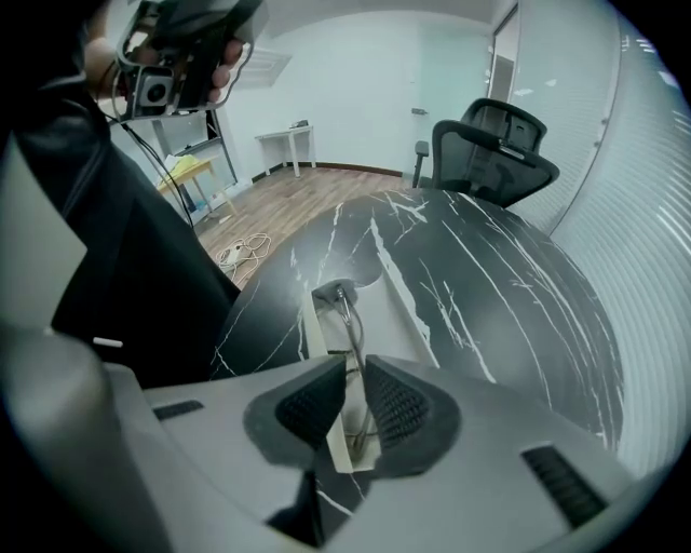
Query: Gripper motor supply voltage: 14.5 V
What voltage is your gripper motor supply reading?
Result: Your sensor reading shows the gripper motor supply at 14.5 V.
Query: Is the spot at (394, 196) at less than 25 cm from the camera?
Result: No.
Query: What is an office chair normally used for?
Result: Sitting at a desk
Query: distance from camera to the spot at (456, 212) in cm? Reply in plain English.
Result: 31.2 cm.
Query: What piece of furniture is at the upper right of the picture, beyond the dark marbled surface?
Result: A black office chair
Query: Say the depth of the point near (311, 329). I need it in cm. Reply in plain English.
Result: I'd estimate 15.5 cm.
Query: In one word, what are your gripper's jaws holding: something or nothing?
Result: Nothing
